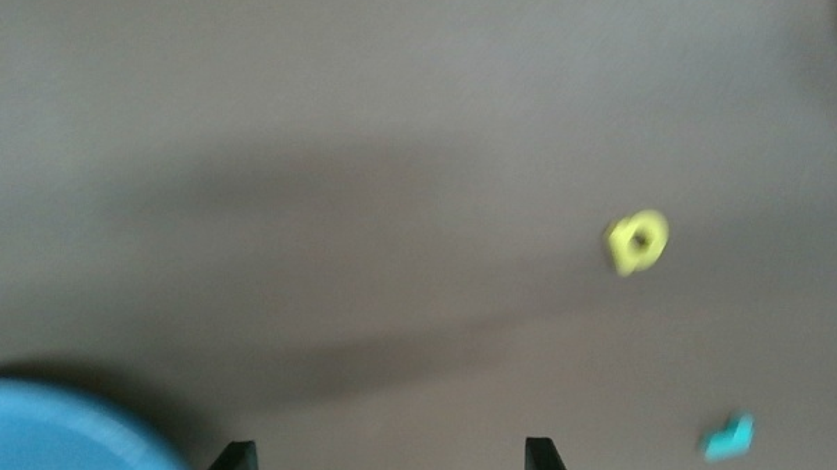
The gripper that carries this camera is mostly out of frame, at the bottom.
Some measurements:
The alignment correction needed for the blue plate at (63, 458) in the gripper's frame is 17.9 centimetres left and 5.3 centimetres down.
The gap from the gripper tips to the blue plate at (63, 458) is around 21.7 centimetres.
